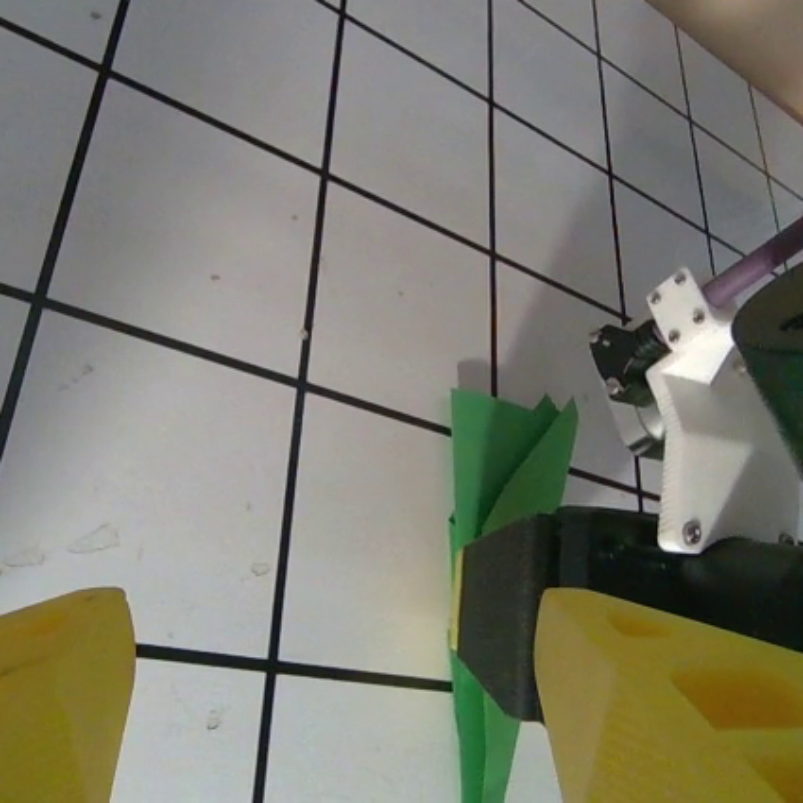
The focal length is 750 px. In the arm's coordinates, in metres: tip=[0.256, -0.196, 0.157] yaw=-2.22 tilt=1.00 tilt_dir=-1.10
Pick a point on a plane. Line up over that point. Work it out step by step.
Plane: at (501, 463)
Spot straight below the gripper: (30, 648)
Offset right in the picture ≈ 0.185 m
Offset up in the picture ≈ 0.079 m
Picture right, in the arm's axes = (cos(yaw), sin(yaw)) = (cos(-2.22), sin(-2.22)) = (-0.605, -0.797)
Picture up, in the arm's axes = (-sin(yaw), cos(yaw)) = (0.797, -0.605)
Move = offset right × picture right + offset up × picture up = 0.185 × (-0.605, -0.797) + 0.079 × (0.797, -0.605) = (-0.049, -0.195) m
Goal = tip + move = (0.256, -0.196) + (-0.049, -0.195) = (0.207, -0.391) m
Distance to move = √((-0.049)² + (-0.195)²) = 0.201 m
Lined up before moving (within 0.02 m)? 0.201 ≥ 0.02, so no
